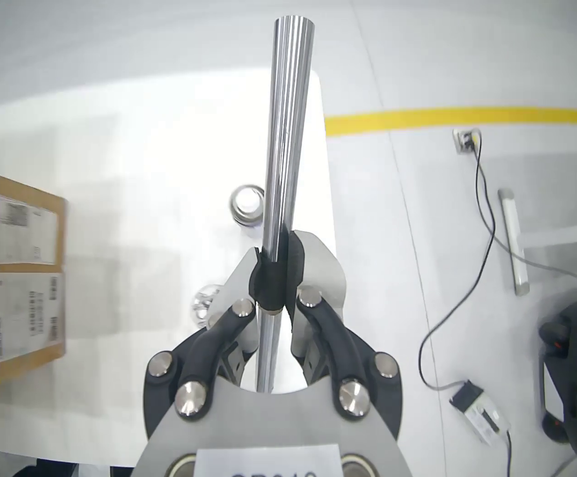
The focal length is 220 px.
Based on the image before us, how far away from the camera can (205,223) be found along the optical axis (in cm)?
32.1

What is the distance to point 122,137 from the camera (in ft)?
1.065

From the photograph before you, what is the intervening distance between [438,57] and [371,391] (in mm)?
1613

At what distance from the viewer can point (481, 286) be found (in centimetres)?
91.2

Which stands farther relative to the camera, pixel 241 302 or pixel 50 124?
pixel 50 124

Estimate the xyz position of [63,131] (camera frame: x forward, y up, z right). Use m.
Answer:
(0.319, 0.170, -0.358)

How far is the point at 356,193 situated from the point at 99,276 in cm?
88.3

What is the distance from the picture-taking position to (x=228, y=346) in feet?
0.244

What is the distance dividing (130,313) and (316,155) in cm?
35.6

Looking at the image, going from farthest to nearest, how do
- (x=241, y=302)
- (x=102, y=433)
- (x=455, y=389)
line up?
(x=455, y=389) > (x=102, y=433) > (x=241, y=302)

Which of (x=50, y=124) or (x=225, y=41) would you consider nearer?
(x=50, y=124)

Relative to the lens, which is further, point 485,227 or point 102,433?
point 485,227

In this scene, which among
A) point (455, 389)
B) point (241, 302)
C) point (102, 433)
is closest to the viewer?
point (241, 302)

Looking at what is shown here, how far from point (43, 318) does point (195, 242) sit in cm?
20.3

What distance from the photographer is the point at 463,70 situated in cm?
108.5

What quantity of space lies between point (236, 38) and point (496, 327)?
1.743 meters

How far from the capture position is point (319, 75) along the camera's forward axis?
1.013m

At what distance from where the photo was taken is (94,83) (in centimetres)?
90.9

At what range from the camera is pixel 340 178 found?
950 mm

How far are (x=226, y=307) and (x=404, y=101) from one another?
1.302 m

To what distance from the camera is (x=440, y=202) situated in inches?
37.82

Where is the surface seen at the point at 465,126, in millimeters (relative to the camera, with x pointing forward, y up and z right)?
(1027, 537, 859)

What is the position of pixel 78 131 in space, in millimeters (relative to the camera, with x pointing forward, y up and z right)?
(320, 168, -332)
